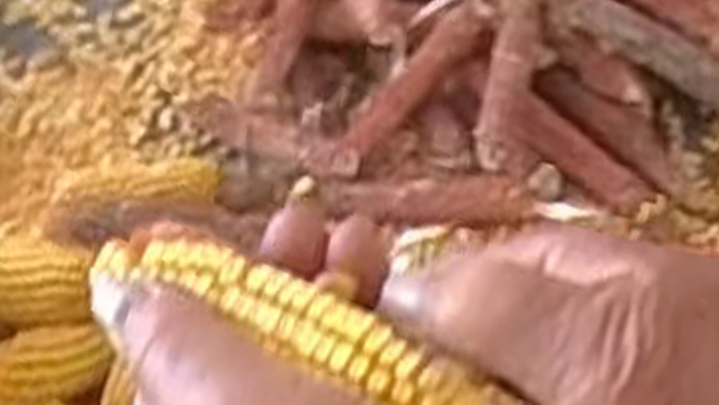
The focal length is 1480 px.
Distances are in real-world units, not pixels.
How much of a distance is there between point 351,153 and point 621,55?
19.0cm

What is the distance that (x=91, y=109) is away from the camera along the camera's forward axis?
106.8cm

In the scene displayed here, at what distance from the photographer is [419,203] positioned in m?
0.957

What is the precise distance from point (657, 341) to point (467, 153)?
67.2 cm

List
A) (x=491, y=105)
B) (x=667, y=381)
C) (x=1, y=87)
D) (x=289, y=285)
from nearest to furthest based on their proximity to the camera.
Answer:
(x=667, y=381), (x=289, y=285), (x=491, y=105), (x=1, y=87)

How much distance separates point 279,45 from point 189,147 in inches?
3.72

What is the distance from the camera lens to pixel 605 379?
1.022ft

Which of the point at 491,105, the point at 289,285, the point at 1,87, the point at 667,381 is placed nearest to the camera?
the point at 667,381

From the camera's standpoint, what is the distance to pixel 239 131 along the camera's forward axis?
3.308 ft

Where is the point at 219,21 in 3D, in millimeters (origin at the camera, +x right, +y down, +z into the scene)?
(-98, -127, 1036)

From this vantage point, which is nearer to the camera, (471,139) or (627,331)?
(627,331)

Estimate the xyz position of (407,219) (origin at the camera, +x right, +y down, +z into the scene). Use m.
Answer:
(0.031, 0.011, 0.963)

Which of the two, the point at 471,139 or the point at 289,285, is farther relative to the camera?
the point at 471,139

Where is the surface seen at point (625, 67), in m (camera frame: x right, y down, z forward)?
(0.176, -0.089, 0.976)

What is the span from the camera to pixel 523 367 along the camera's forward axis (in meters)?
0.326

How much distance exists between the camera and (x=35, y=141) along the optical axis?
41.25 inches

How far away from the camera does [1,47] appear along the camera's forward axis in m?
1.104

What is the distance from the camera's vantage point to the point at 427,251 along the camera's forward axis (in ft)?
3.067

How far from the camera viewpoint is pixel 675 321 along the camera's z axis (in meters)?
0.314

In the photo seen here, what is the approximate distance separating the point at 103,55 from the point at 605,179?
0.387 m

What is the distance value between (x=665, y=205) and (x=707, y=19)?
0.127 meters

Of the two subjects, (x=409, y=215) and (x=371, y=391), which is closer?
(x=371, y=391)

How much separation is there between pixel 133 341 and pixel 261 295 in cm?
3.2
